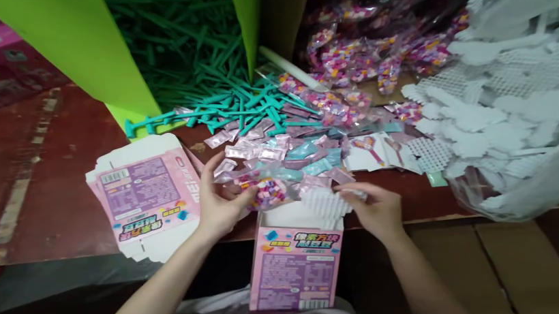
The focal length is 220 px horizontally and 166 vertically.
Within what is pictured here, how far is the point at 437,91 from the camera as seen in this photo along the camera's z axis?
49.1 cm

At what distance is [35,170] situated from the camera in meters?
0.373

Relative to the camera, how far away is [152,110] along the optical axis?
423mm

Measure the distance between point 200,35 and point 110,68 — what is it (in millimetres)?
221

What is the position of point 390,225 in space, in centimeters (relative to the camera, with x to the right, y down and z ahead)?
(14.5, 12.2, 29.2)

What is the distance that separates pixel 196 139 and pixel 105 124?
202 mm

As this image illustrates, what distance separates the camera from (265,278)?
0.310 meters

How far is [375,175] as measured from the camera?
1.457 ft

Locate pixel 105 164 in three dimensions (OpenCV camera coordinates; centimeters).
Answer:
(-32.9, 1.9, 37.9)

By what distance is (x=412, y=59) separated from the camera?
53.8 cm

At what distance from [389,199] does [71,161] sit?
56.5 centimetres

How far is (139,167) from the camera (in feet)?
1.232

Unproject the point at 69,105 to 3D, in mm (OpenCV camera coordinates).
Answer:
(-467, -151, 453)

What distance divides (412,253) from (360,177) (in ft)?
0.614

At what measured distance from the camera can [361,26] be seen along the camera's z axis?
516 mm

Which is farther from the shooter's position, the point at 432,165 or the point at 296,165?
the point at 432,165

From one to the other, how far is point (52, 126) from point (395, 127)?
727 mm

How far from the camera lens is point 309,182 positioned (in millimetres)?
403

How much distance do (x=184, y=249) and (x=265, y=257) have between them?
0.131 m
